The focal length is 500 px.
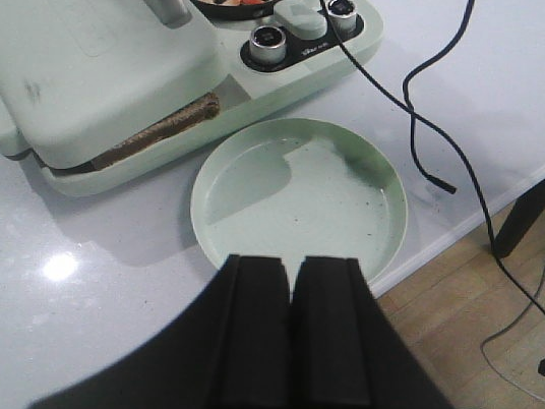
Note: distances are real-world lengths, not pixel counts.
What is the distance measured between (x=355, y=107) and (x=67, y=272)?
1.014 ft

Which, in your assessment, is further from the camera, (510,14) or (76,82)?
(510,14)

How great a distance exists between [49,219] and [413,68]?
395mm

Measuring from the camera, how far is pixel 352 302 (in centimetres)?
9.5

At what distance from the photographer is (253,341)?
0.09 meters

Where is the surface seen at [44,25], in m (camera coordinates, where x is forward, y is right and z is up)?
(0.407, -0.184, 0.144)

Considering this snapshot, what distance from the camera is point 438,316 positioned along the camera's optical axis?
1196 millimetres

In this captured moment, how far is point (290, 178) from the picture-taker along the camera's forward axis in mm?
456

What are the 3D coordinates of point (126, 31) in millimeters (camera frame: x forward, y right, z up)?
(393, -114, 136)

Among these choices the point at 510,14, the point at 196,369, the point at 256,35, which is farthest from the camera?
the point at 510,14

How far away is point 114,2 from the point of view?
0.41m

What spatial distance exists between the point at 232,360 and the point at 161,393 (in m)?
0.01

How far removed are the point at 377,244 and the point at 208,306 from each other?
13.56 inches

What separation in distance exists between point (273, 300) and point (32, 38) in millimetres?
390

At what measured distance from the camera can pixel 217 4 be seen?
1.550 ft

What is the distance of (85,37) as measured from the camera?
1.295 ft

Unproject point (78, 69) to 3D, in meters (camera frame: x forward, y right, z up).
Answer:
(0.379, -0.145, 0.102)

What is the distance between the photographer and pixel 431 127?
1.613 ft

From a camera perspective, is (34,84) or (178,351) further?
(34,84)

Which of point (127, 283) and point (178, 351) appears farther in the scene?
point (127, 283)

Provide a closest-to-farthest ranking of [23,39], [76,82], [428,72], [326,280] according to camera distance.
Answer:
[326,280] < [76,82] < [23,39] < [428,72]

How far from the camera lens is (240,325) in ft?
0.29

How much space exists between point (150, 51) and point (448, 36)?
360mm
